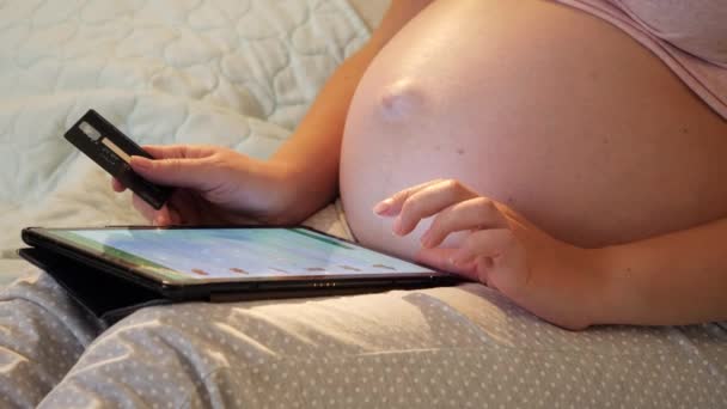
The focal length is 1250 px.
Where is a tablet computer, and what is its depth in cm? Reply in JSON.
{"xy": [232, 262], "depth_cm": 78.9}
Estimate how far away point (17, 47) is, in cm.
122.0
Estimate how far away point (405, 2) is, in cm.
107.8
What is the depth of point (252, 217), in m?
0.978
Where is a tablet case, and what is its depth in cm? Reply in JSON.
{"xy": [93, 286], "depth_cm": 78.5}
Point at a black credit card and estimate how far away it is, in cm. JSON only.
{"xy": [115, 156], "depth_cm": 88.3}
